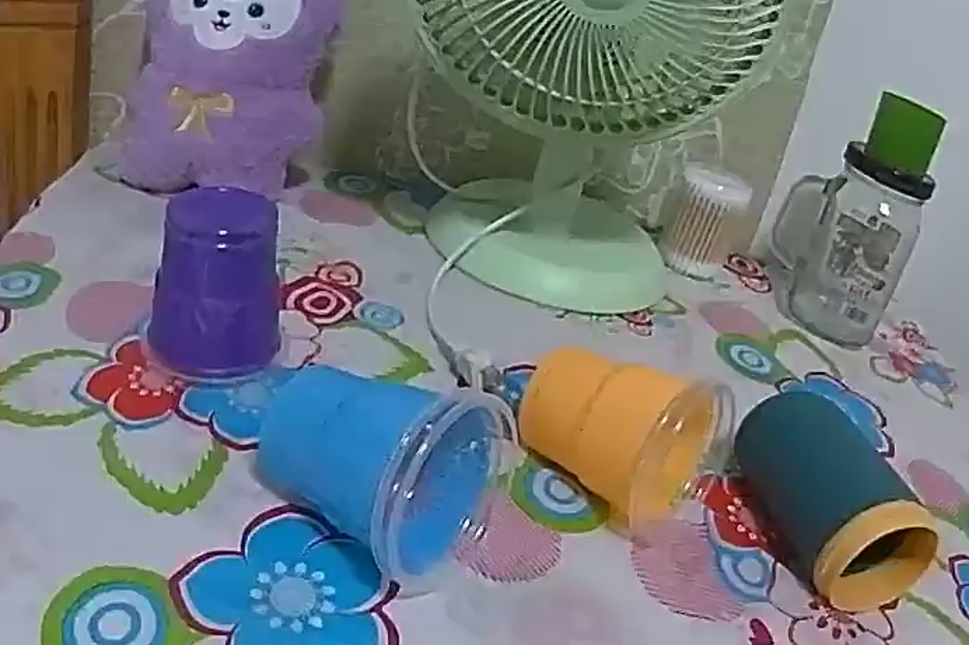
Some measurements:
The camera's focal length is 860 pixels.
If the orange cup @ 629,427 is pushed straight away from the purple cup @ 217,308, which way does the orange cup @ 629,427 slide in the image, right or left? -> right
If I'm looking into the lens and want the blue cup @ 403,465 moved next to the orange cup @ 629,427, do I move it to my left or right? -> left
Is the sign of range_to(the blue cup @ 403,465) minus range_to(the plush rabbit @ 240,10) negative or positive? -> negative
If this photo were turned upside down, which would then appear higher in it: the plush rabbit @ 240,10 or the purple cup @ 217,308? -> the purple cup
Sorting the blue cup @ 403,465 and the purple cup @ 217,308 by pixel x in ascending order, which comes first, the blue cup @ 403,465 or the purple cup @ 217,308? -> the purple cup
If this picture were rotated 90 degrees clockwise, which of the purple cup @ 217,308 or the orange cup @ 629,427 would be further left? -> the orange cup
